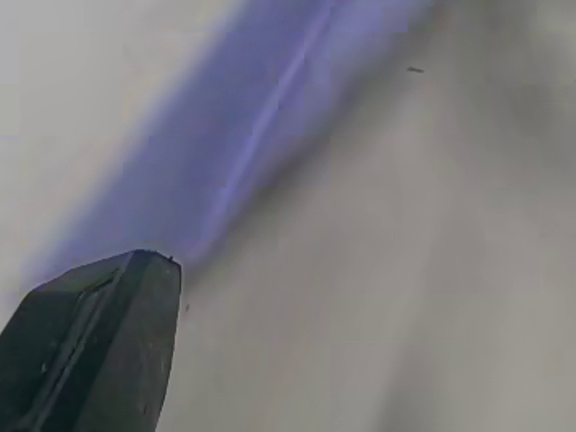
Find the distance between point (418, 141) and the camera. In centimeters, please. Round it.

about 23 centimeters

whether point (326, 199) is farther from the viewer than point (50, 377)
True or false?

true

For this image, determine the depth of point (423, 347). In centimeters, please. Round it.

about 19 centimeters

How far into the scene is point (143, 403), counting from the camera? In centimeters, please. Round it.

about 8 centimeters

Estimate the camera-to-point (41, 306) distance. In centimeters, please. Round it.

about 7 centimeters

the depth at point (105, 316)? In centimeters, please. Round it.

about 7 centimeters

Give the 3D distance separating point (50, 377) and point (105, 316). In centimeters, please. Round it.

about 1 centimeter

